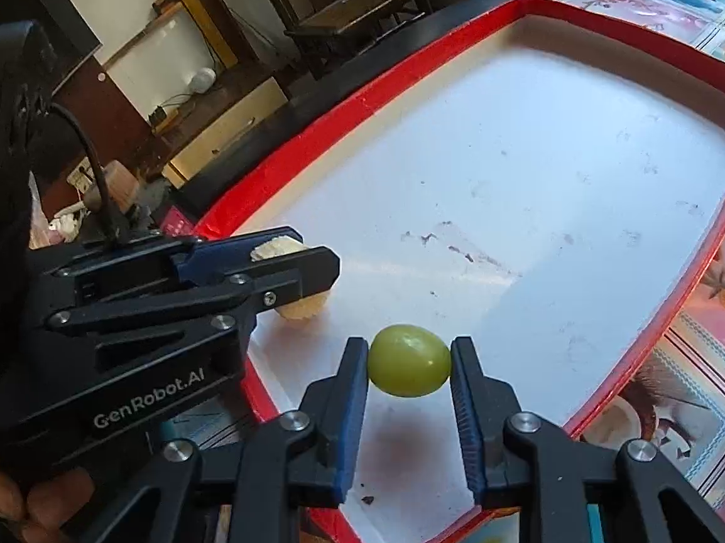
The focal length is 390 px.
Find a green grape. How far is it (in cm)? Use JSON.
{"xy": [409, 359], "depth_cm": 11.5}
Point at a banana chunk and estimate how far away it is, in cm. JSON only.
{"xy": [279, 245], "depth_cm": 15.6}
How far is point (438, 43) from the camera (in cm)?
23.1
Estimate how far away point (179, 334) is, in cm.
9.1
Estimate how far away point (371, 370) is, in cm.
11.8
